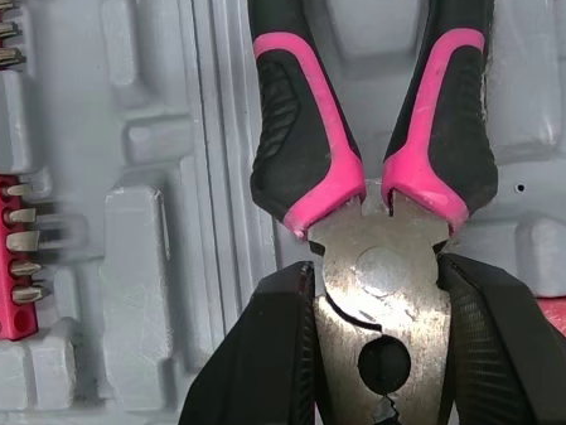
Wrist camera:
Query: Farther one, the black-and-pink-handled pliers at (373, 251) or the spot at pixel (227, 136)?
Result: the spot at pixel (227, 136)
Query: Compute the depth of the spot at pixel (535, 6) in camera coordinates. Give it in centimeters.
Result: approximately 11.8 centimeters
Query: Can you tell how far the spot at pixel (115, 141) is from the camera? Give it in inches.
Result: approximately 5.8 inches
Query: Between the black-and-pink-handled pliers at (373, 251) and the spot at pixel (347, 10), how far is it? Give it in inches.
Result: approximately 3.1 inches
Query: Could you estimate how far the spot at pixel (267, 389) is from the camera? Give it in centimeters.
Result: approximately 6.2 centimeters
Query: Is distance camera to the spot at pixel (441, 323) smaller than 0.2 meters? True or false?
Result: true
